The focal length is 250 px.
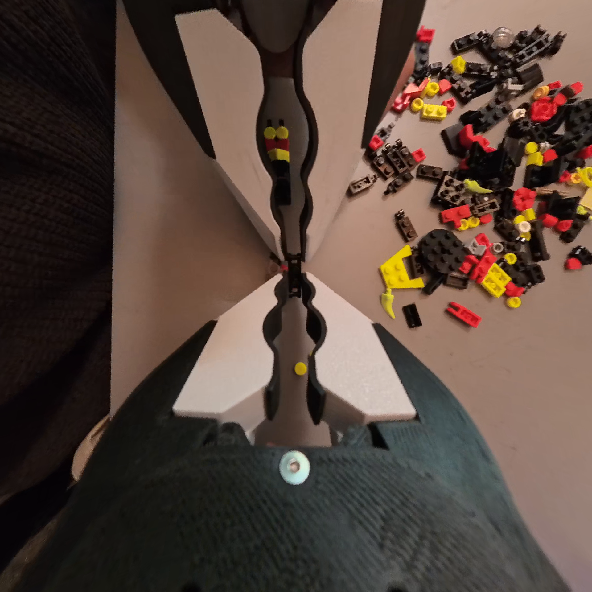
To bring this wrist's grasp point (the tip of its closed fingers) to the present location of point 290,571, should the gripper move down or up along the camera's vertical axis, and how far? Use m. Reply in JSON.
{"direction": "down", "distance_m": 0.057}

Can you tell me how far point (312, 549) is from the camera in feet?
0.132

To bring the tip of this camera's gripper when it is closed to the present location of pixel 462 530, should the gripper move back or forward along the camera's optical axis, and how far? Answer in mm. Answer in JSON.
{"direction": "back", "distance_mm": 111}

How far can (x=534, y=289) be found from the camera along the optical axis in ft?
0.582

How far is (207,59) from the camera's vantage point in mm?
83

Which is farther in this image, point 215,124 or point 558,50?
point 558,50

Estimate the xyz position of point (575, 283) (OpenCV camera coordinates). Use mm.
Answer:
(201, -9, 179)

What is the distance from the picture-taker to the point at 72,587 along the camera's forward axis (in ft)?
0.120

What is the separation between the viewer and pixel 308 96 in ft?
0.294

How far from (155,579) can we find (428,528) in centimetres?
4.4

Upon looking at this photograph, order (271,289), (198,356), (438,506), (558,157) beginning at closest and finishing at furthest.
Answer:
1. (438,506)
2. (198,356)
3. (271,289)
4. (558,157)

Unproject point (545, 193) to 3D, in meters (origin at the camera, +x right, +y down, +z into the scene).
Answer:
(0.175, -0.072, 0.174)

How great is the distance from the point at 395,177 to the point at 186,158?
0.477 feet

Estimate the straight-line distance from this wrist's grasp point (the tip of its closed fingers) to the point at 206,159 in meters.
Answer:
0.101

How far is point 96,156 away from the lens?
147mm

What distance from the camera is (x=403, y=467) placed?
0.050m

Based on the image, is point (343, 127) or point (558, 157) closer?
point (343, 127)

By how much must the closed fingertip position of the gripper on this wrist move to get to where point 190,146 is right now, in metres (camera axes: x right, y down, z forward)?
(-0.072, -0.087, 0.017)

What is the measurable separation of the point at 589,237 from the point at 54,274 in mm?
347

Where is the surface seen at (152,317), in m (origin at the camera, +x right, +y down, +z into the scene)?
(-0.096, 0.015, 0.166)

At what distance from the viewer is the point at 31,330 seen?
0.133 meters

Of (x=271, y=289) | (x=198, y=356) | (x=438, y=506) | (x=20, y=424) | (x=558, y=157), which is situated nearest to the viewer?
(x=438, y=506)

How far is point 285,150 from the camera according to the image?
0.531 ft

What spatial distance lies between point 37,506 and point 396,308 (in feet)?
1.262

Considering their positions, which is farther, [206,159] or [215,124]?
[206,159]

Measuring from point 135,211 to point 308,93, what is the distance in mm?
138

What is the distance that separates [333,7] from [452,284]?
15.8 cm
